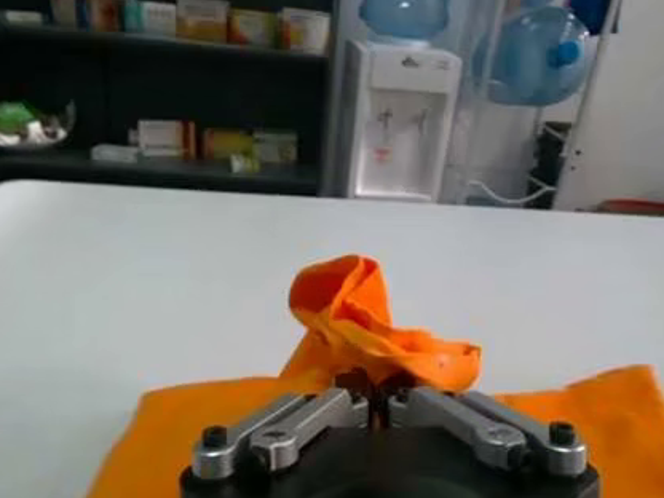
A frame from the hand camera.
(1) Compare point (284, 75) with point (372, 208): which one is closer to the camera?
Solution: point (372, 208)
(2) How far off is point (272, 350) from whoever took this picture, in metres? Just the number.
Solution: 0.39
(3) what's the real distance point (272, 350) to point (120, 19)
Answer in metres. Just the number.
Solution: 1.61
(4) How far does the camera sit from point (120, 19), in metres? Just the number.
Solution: 1.65
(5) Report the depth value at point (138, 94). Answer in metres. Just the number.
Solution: 1.80
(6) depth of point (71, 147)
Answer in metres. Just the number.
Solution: 1.74
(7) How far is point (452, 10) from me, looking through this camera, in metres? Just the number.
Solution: 1.75
